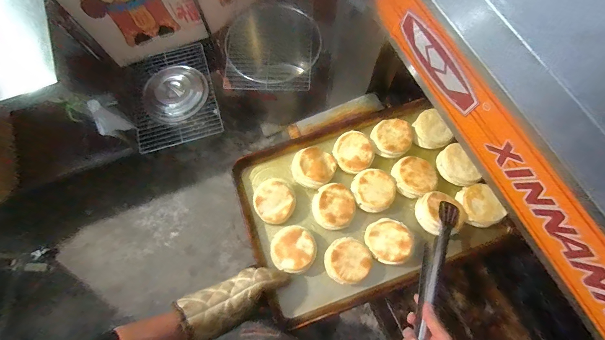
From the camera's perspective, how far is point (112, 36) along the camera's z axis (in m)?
1.332

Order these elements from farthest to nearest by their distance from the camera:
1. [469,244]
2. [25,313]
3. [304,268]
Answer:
[25,313] → [469,244] → [304,268]

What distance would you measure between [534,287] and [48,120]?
5.924ft

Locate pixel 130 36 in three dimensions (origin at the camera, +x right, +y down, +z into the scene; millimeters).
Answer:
(-825, -640, 1358)

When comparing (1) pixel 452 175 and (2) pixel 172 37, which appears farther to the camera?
(2) pixel 172 37

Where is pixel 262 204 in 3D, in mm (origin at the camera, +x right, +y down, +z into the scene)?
(-93, 81, 668)

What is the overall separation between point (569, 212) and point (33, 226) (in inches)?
85.28

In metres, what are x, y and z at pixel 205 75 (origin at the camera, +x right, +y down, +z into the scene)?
(-0.471, -0.459, 1.379)

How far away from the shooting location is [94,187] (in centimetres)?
158.8

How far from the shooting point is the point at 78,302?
4.720 feet

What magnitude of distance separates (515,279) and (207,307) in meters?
0.694

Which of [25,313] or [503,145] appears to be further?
[25,313]

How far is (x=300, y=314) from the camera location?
62.2cm

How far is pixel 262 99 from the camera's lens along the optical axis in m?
1.631

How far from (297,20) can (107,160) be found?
124.3 cm

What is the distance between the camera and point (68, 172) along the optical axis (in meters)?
1.508

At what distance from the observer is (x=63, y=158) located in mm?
1441

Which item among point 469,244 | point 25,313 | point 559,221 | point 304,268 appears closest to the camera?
point 559,221

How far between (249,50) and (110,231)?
4.069 feet

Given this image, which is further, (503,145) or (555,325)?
(555,325)

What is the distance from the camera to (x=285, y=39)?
4.714 feet

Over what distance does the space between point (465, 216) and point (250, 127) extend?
4.397 feet

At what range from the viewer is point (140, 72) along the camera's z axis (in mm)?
1510
